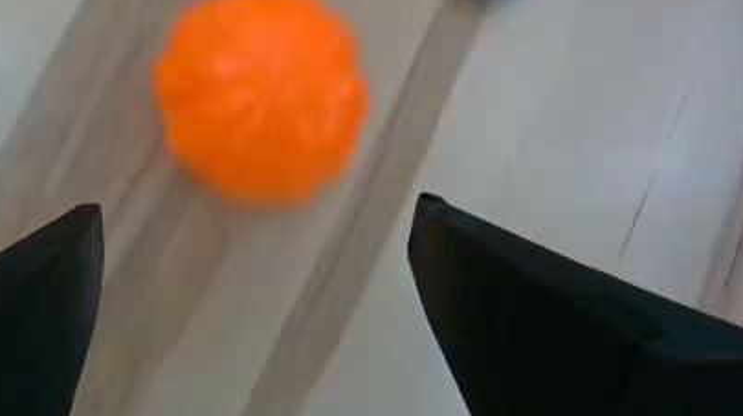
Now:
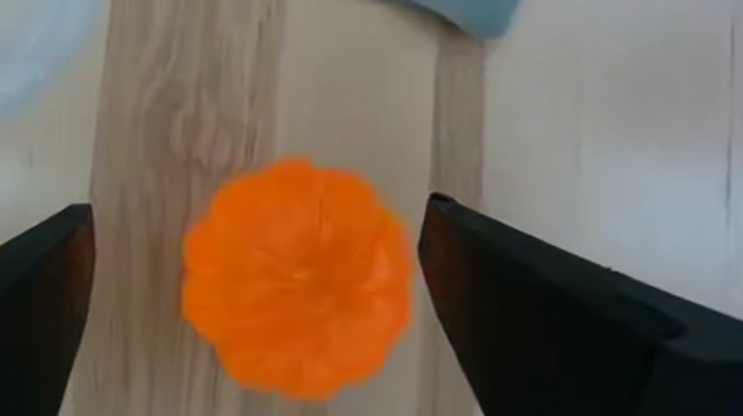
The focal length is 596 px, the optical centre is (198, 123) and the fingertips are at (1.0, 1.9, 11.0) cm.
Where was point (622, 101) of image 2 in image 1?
[578, 107]
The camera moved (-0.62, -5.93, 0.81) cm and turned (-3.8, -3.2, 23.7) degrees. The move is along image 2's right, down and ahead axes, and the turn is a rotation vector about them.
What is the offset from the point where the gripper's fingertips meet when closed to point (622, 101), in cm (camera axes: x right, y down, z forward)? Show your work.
Same point in image 1: (578, 107)
Lens distortion: small
With the camera's turn undone = (578, 107) rotated by (3.8, 3.2, -23.7) degrees = (582, -99)
Shift in y = -99 - 101 = -200 px
Pixels from centre = -99 - 123 = -222 px
Depth = (focal length * move down - pixels from centre * move ahead) / shift = (596 * (-5.93) - (-222) * 0.81) / (-200) = (-3534.28 - (-179.82)) / (-200) = -3354.46 / (-200) = 16.8 cm
Right of the camera = (x - centre x) * depth / focal length = (622 - 198) * 16.8 / 596 = 12.0 cm
Down from the camera = (y - centre y) * depth / focal length = (101 - 123) * 16.8 / 596 = -0.6 cm
From the fingertips = (right, down, depth) - fingertips = (12.0, -0.6, 16.8) - (1.0, 1.9, 11.0) = (11.0, -2.5, 5.8) cm
Between the fingers? no
